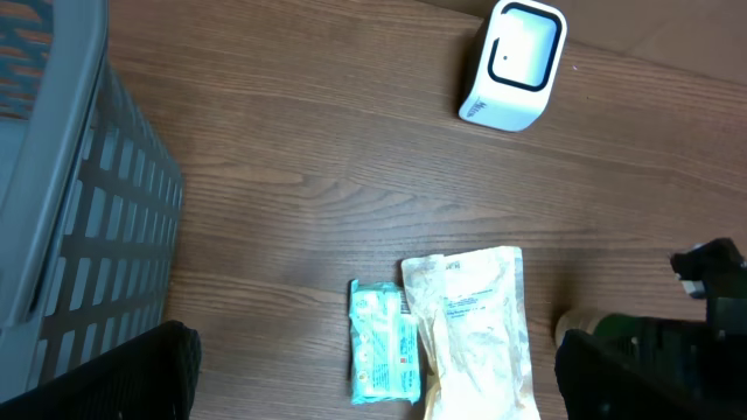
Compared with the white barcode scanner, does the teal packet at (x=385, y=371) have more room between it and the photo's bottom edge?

No

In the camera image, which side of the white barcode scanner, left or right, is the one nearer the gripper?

Left

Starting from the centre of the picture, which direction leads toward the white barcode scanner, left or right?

Right

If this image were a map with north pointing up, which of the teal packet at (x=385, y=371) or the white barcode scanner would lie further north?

The white barcode scanner

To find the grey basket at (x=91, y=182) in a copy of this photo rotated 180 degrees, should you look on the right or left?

Right

